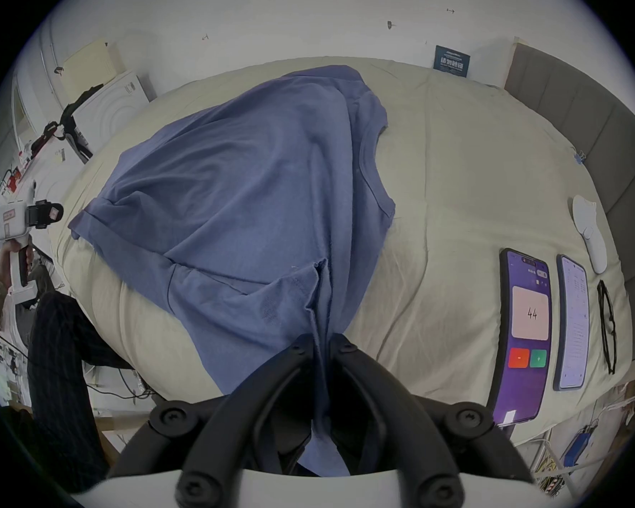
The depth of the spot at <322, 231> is 15.8 centimeters.
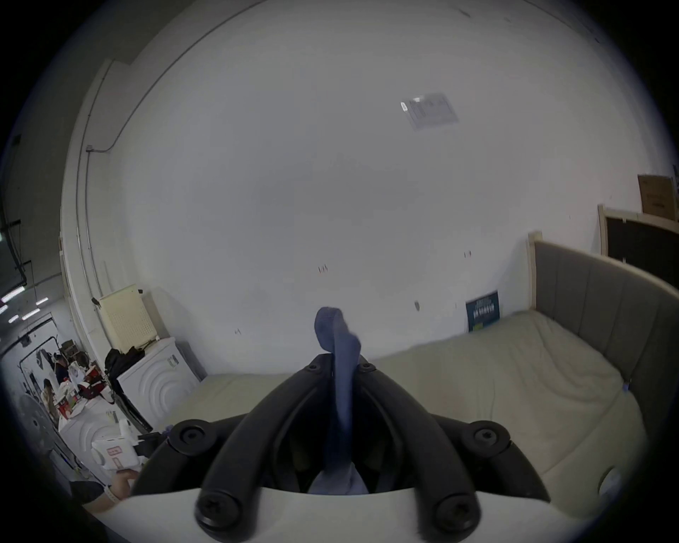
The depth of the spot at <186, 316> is 113.1 centimeters.
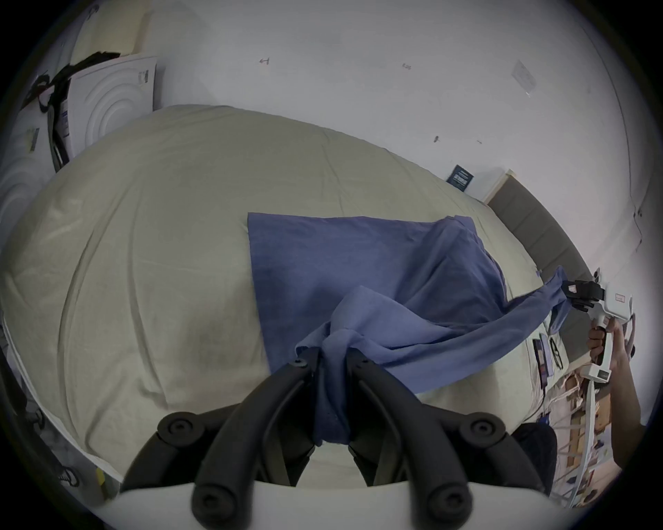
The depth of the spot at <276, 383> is 7.1 centimeters.
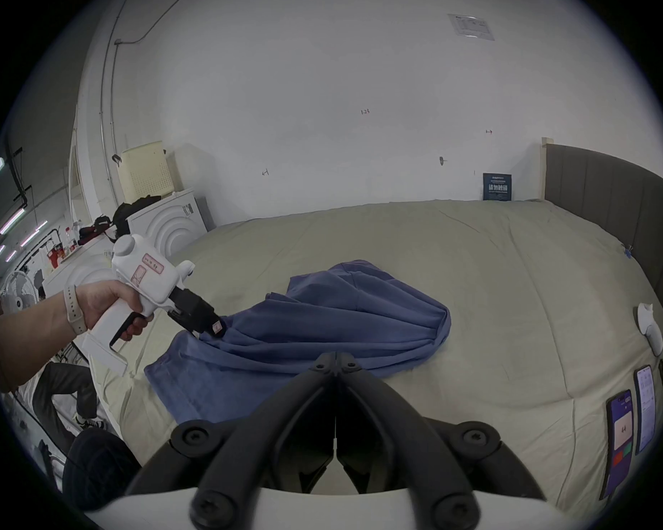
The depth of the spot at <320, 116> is 87.2 centimeters.
